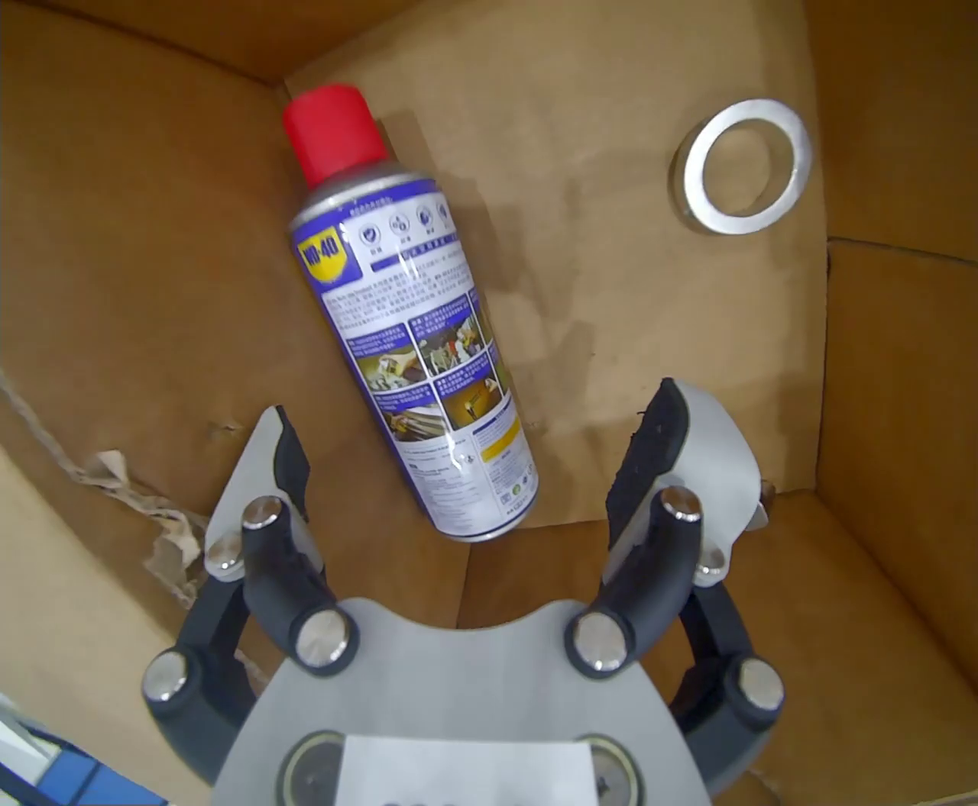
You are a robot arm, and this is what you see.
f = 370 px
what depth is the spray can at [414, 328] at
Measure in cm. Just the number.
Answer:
13.7
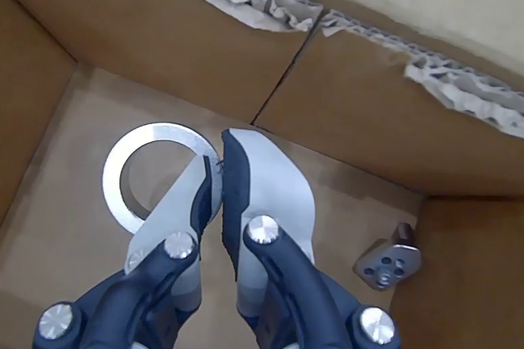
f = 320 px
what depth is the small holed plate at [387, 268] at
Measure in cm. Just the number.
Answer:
21.8
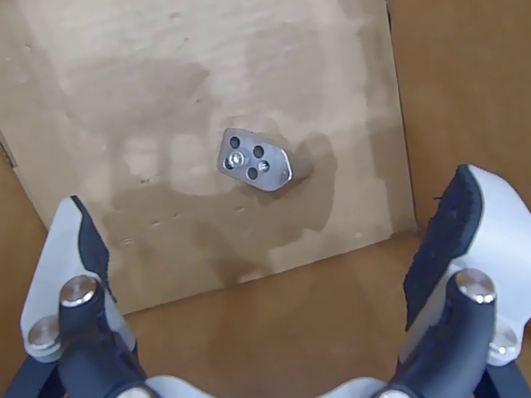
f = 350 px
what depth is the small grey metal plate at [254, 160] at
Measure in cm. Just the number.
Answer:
18.3
